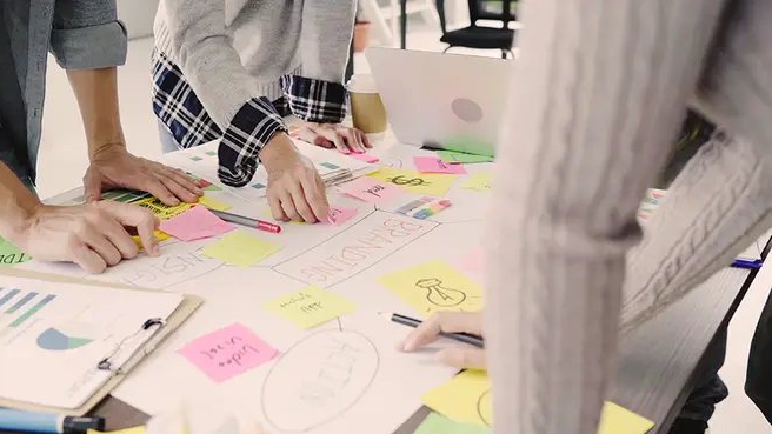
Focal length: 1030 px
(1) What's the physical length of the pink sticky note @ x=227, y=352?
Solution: about 0.3 ft
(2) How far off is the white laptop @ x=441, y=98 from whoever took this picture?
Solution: about 4.9 ft
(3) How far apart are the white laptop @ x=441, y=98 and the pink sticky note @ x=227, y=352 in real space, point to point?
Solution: about 2.2 ft
